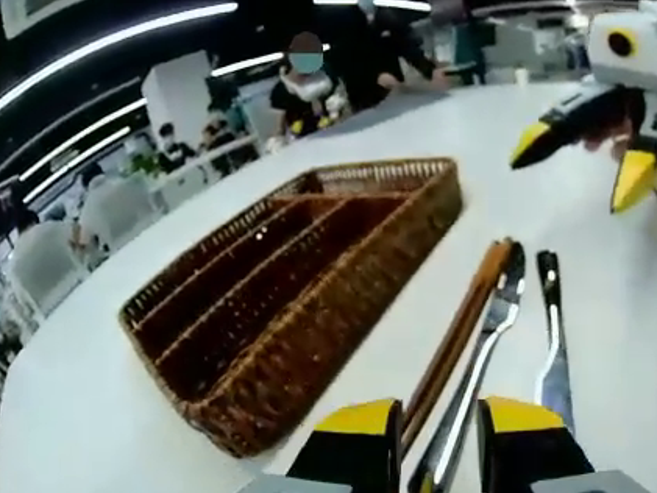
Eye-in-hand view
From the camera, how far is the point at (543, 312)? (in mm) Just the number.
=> 173
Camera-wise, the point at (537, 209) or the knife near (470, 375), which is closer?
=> knife near (470, 375)
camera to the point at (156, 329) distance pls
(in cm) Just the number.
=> 28
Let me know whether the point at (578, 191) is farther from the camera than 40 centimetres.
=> no
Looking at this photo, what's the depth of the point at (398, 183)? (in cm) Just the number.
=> 40
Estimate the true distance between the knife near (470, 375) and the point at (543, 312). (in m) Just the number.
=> 0.07
